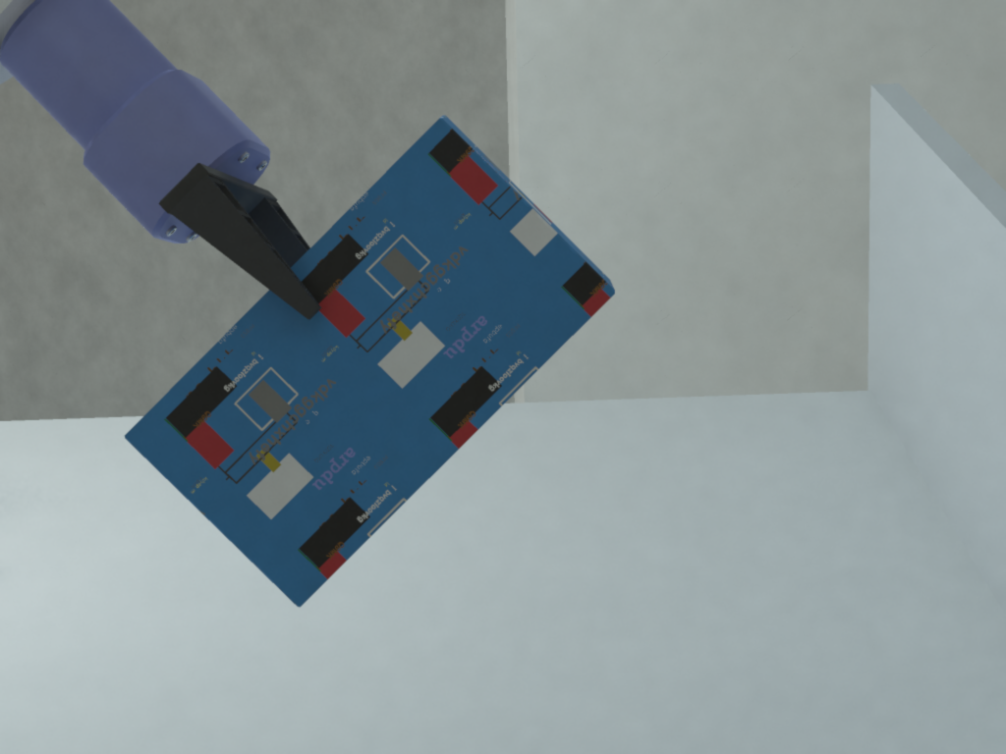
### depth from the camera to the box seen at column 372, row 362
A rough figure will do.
114cm

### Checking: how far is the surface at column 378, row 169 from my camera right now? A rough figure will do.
414cm

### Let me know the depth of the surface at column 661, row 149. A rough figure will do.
256cm

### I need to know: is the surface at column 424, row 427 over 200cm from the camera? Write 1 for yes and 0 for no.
0

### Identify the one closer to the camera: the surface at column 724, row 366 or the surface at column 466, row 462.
The surface at column 466, row 462

